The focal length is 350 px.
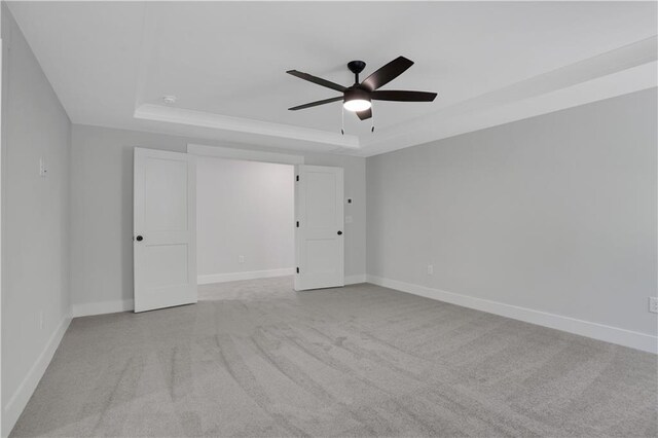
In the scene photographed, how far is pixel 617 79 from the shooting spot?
116 inches

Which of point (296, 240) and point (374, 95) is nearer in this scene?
point (374, 95)

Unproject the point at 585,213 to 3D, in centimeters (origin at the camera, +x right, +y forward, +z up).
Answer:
(256, 351, 6)

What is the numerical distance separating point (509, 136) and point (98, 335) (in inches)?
194

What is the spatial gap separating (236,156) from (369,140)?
200cm

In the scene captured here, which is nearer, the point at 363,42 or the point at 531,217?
the point at 363,42

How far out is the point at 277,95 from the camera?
359 cm

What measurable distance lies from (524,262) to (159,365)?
3.82 metres

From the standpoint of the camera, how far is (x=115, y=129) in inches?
172

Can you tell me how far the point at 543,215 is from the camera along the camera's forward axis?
12.6ft

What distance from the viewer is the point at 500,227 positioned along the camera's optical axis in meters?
4.27

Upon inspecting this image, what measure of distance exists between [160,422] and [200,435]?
29 centimetres

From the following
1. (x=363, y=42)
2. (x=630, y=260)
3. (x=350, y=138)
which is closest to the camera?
(x=363, y=42)

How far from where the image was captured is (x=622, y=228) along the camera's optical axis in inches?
128

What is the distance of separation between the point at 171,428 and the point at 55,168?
2536mm

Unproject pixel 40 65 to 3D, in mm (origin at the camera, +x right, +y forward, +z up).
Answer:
(-2127, 2592, 1133)

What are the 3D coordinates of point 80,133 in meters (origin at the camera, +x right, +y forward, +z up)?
(-2.94, 4.16, 1.02)

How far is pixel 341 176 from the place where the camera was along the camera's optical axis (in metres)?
6.00

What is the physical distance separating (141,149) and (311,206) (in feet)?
8.33

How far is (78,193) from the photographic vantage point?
4.14m

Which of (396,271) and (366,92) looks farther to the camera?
(396,271)

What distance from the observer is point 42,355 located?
2.59 meters

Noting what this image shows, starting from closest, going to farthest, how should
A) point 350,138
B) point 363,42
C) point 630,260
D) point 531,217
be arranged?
point 363,42
point 630,260
point 531,217
point 350,138
